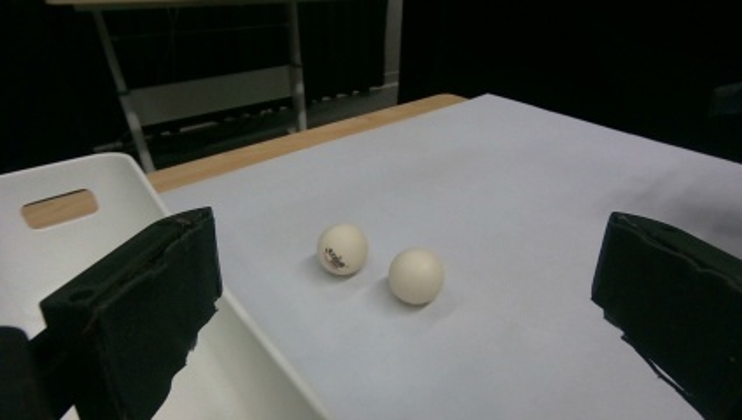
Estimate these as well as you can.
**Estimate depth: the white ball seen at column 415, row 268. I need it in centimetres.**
In this image, the depth of the white ball seen at column 415, row 268 is roughly 26.0 centimetres.

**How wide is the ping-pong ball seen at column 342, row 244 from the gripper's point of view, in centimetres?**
Measured across, the ping-pong ball seen at column 342, row 244 comes to 3.7 centimetres.

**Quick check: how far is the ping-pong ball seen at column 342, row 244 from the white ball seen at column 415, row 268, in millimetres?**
The 3D distance between the ping-pong ball seen at column 342, row 244 and the white ball seen at column 415, row 268 comes to 59 millimetres.

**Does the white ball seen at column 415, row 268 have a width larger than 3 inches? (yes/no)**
No

